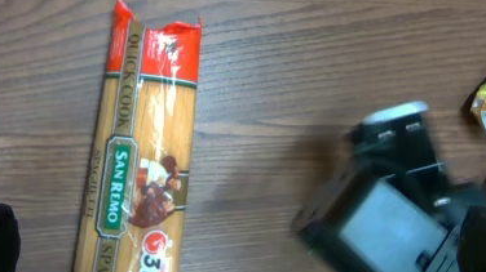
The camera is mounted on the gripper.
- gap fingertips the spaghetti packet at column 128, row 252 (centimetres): 26.6
